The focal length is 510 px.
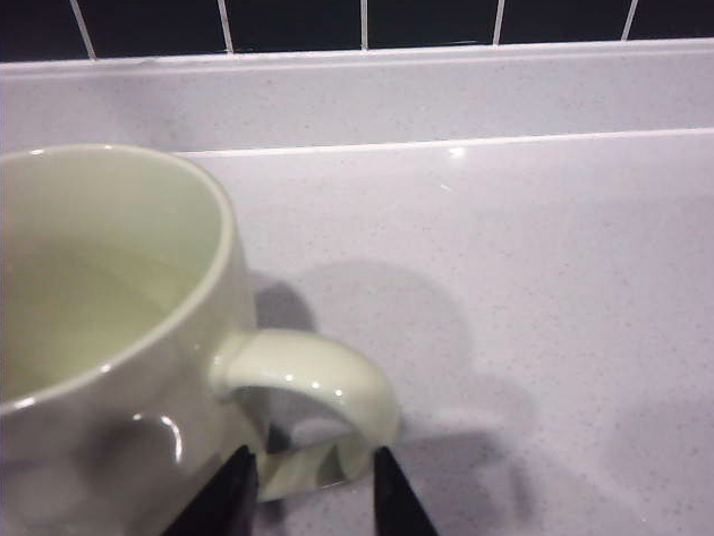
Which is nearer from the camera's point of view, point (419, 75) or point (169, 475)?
point (169, 475)

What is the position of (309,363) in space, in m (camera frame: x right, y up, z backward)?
(-0.010, -0.020, -0.110)

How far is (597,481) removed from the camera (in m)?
0.163

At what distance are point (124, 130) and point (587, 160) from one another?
0.279 m

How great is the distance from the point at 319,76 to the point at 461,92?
3.35 inches

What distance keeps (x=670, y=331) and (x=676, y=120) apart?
0.605ft

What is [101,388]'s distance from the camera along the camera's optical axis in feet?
0.292

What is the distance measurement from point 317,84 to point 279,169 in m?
0.054

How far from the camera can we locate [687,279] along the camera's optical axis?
23.2cm

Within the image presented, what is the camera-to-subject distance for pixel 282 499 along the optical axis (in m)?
0.161

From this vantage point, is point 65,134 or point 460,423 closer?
point 460,423

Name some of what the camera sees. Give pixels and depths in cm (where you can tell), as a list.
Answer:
- bench (541, 256): 24.5 cm
- mug (104, 324)

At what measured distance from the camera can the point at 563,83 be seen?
1.005 feet

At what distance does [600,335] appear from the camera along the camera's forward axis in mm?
208

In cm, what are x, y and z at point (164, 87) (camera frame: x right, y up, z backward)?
(-10.9, 10.2, -29.6)

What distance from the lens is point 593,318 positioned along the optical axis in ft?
0.705

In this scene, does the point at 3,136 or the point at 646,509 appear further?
the point at 3,136

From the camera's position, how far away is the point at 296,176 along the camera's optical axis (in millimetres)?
304
